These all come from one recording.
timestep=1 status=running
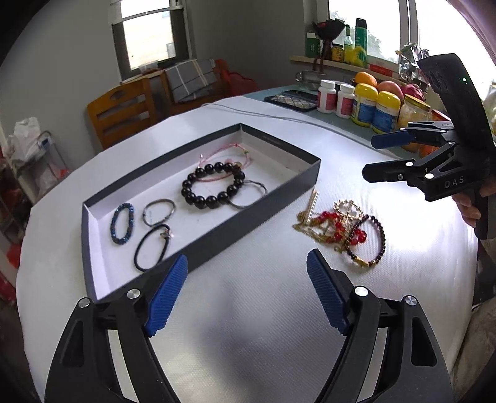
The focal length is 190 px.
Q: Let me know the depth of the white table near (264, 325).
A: Approximately 135 millimeters
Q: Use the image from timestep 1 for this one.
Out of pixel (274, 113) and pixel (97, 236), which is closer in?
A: Pixel (97, 236)
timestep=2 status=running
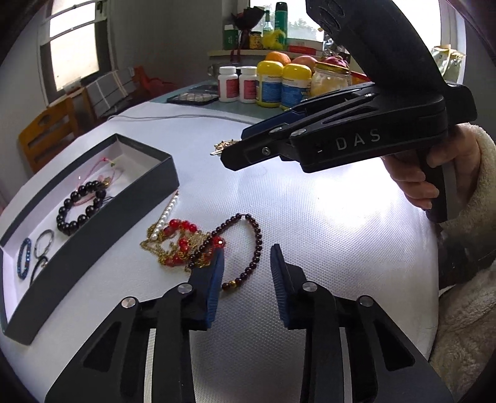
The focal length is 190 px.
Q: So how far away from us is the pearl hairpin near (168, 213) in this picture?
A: Approximately 173 millimeters
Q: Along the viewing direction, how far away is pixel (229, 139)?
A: Approximately 282 millimeters
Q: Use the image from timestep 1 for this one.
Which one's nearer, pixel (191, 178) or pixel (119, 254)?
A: Pixel (119, 254)
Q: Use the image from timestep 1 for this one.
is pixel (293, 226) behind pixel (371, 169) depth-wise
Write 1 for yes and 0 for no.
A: 1
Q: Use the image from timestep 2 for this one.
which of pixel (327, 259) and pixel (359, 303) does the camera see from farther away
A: Pixel (327, 259)
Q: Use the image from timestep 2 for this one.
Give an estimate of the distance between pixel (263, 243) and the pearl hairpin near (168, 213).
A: Approximately 94 millimeters
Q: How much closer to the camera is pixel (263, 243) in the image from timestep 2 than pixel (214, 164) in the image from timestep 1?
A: 140 millimeters
